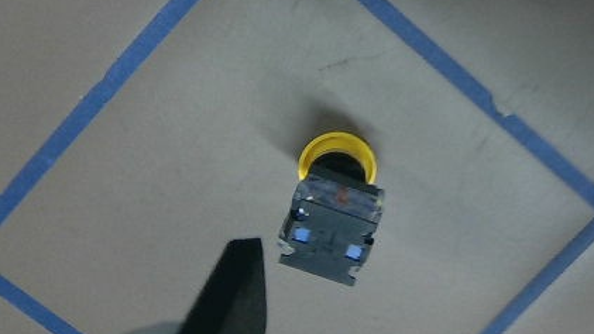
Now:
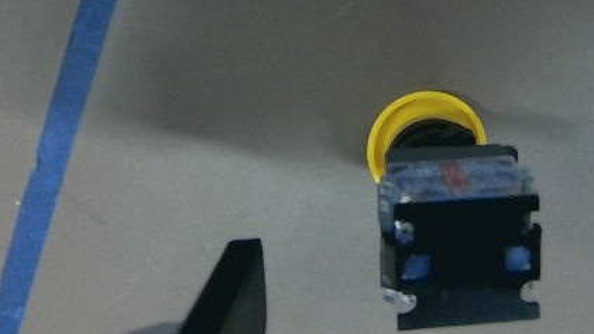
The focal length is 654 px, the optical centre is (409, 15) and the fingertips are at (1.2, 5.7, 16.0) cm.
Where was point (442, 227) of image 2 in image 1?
[323, 219]
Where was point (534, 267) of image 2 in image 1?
[361, 259]
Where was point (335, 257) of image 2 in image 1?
[256, 208]
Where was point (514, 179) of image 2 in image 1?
[371, 211]
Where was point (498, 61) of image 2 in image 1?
[402, 135]
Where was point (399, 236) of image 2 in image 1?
[299, 215]
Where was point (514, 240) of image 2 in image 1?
[356, 241]
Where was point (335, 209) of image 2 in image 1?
[267, 180]
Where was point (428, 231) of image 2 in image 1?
[314, 219]
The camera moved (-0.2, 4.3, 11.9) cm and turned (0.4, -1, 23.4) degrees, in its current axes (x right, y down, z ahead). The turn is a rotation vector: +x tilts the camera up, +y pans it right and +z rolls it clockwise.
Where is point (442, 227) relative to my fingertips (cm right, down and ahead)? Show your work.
Match in image 1: (323, 219)
Lens distortion: small, but the shift is too small to rely on once the turn is undone
Depth: about 14.4 cm
Right of the camera = (x - centre x) * depth / focal length = (442 - 409) * 14.4 / 654 = 0.7 cm
Down from the camera = (y - centre y) * depth / focal length = (227 - 15) * 14.4 / 654 = 4.7 cm
From the fingertips = (right, down, depth) - fingertips = (0.7, 4.7, 14.4) - (1.2, 5.7, 16.0) = (-0.5, -1.0, -1.6) cm
Is that point where the fingertips would close? maybe
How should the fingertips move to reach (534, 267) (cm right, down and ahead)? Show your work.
Match in image 1: (361, 259)
Lens distortion: small
Corrected for the turn = (361, 259) rotated by (-0.4, 1, -23.4) degrees = (474, 261)
Parallax in x = 474 - 534 = -60 px
Pixels from centre = 474 - 409 = 65 px
Depth = (focal length * move right - pixels from centre * move ahead) / parallax = (654 * (-0.2) - 65 * 11.9) / (-60) = (-130.8 - 773.5) / (-60) = -904.3 / (-60) = 15.1 cm
Right of the camera = (x - centre x) * depth / focal length = (534 - 409) * 15.1 / 654 = 2.9 cm
Down from the camera = (y - centre y) * depth / focal length = (267 - 15) * 15.1 / 654 = 5.8 cm
From the fingertips = (right, down, depth) - fingertips = (2.9, 5.8, 15.1) - (1.2, 5.7, 16.0) = (1.7, 0.1, -0.9) cm
Is that point where the fingertips would close? yes
